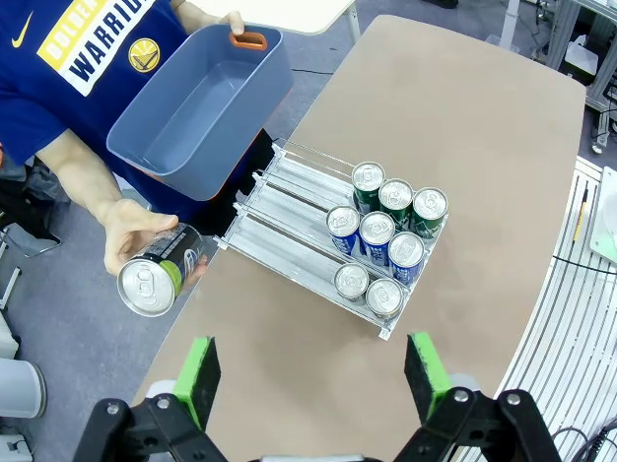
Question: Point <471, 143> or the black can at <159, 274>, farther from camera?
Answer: Of point <471, 143> and the black can at <159, 274>, the one sitting further away is point <471, 143>.

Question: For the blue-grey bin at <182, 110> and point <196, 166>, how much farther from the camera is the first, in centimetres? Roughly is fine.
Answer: Seen from the camera, the blue-grey bin at <182, 110> lies further off than point <196, 166> by about 13 centimetres.

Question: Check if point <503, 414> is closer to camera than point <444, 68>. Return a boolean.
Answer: true

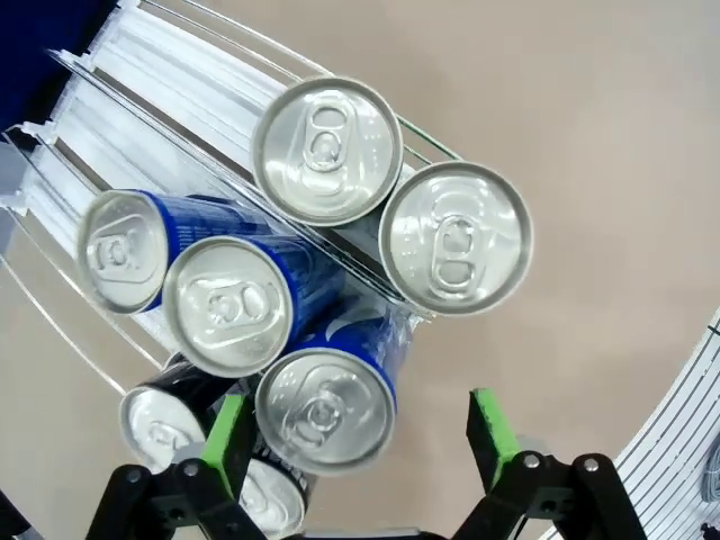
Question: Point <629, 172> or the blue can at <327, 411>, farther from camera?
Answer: Of point <629, 172> and the blue can at <327, 411>, the one sitting further away is point <629, 172>.

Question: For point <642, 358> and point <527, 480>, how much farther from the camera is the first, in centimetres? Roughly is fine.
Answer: Seen from the camera, point <642, 358> lies further off than point <527, 480> by about 18 centimetres.

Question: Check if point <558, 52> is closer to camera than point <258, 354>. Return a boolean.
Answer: false

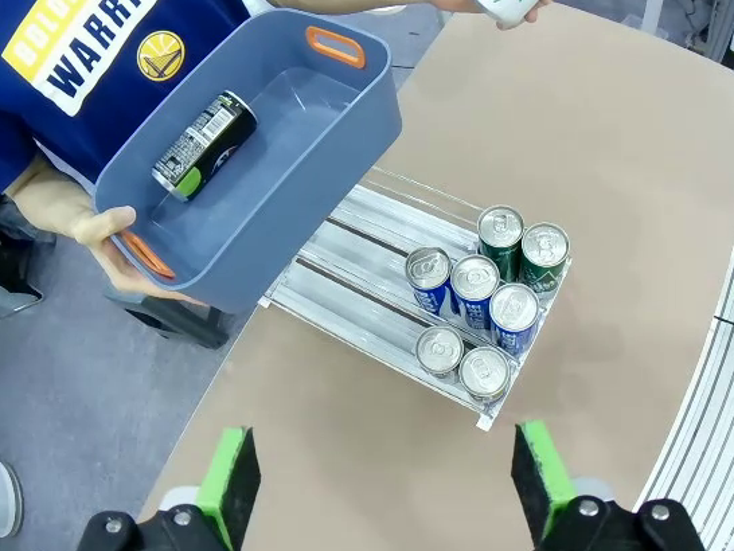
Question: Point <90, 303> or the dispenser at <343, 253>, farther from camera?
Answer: Of point <90, 303> and the dispenser at <343, 253>, the one sitting further away is point <90, 303>.

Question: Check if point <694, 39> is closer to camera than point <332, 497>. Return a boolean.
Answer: false

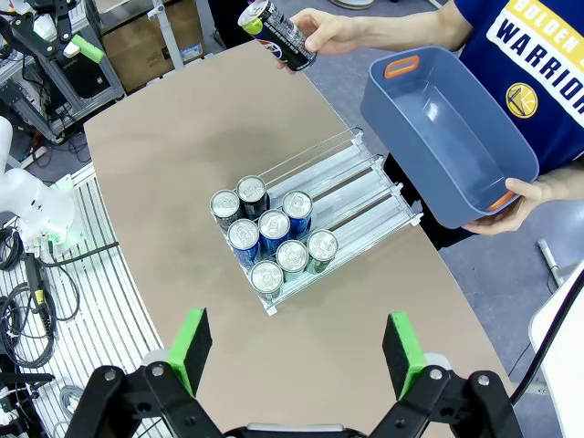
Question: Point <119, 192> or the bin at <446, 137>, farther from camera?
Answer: Of point <119, 192> and the bin at <446, 137>, the one sitting further away is point <119, 192>.

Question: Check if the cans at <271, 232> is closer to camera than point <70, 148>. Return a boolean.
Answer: true

